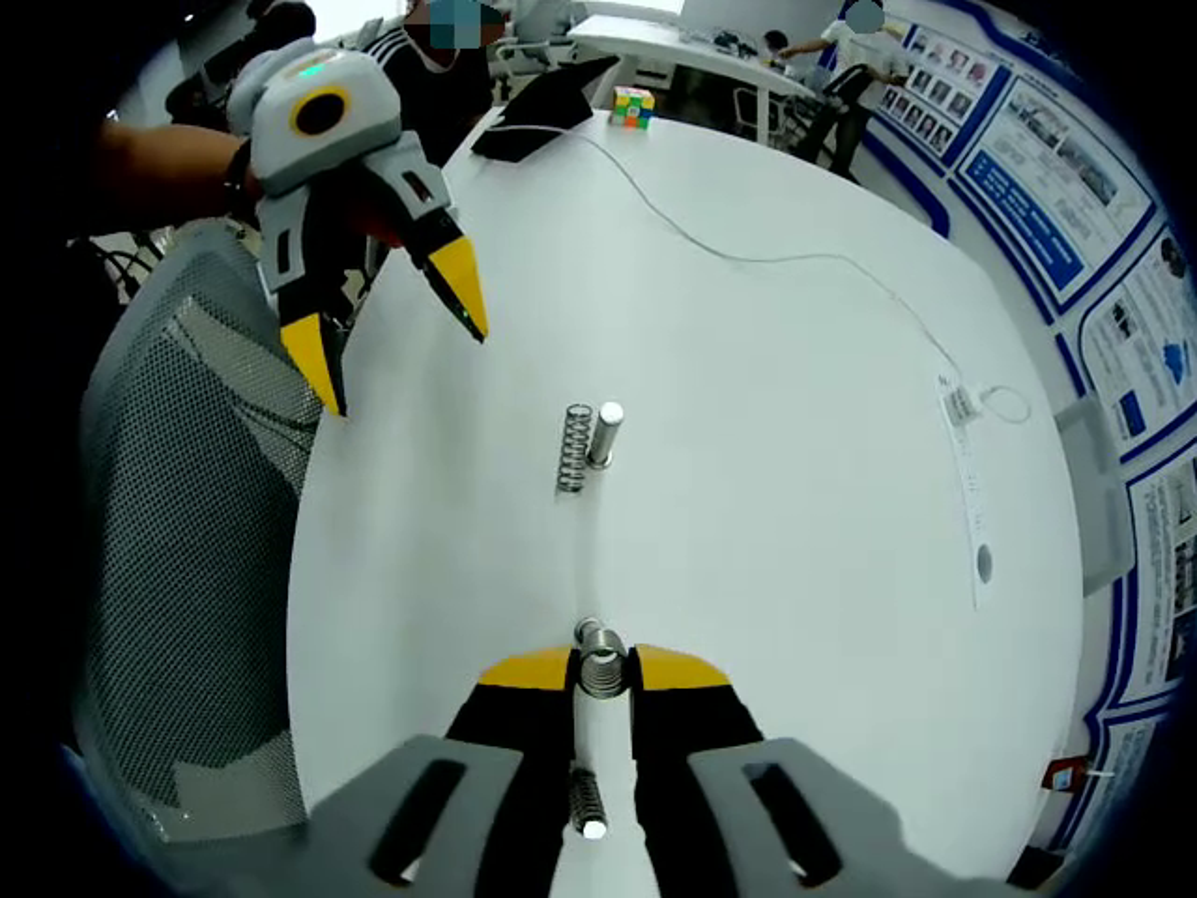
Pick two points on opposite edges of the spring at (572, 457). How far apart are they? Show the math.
Physical span ≈ 5.5 cm
Edge pixels: (568, 493), (579, 405)
Span in the image = √((579 - 568)² + (493 - 405)²) = 89 px
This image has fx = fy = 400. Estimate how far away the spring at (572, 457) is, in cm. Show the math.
Distance = focal length · physical span / span in the image = 400 · 5.5 / 89 = 24.7 cm
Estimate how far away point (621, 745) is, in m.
0.178
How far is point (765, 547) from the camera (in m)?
0.230
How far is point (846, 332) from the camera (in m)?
0.315
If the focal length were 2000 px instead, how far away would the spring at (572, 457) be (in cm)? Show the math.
Distance = focal length · physical span / span in the image = 2000 · 5.5 / 89 = 123.6 cm
